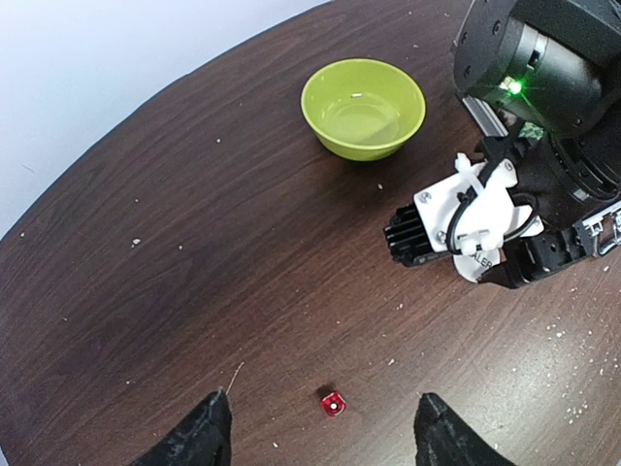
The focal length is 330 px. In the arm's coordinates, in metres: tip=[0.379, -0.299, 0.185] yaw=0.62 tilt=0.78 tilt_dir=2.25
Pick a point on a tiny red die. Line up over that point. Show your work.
Tiny red die: pixel (333, 403)
Going straight down, the gripper lands at: (333, 379)
Error right in the picture ≈ 0.000 m
Error up in the picture ≈ -0.019 m
Picture right, in the arm's axes = (cos(yaw), sin(yaw)) = (cos(0.62), sin(0.62)) = (0.814, 0.581)
Picture up, in the arm's axes = (-sin(yaw), cos(yaw)) = (-0.581, 0.814)
Move = error right × picture right + error up × picture up = 0.000 × (0.814, 0.581) + (-0.019) × (-0.581, 0.814) = (0.011, -0.015) m
Target = tip + move = (0.379, -0.299) + (0.011, -0.015) = (0.390, -0.314) m
Distance to move = √(0.011² + (-0.015)²) = 0.019 m
Already lined up (within 0.02 m)? 0.019 < 0.02, so yes
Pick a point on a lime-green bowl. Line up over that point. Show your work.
Lime-green bowl: pixel (363, 107)
Going straight down, the gripper lands at: (333, 379)
Error right in the picture ≈ 0.035 m
Error up in the picture ≈ 0.261 m
Picture right, in the arm's axes = (cos(yaw), sin(yaw)) = (cos(0.62), sin(0.62)) = (0.814, 0.581)
Picture up, in the arm's axes = (-sin(yaw), cos(yaw)) = (-0.581, 0.814)
Move = error right × picture right + error up × picture up = 0.035 × (0.814, 0.581) + 0.261 × (-0.581, 0.814) = (-0.123, 0.233) m
Target = tip + move = (0.379, -0.299) + (-0.123, 0.233) = (0.256, -0.066) m
Distance to move = √((-0.123)² + 0.233²) = 0.263 m
Already lined up (within 0.02 m)? 0.263 ≥ 0.02, so no
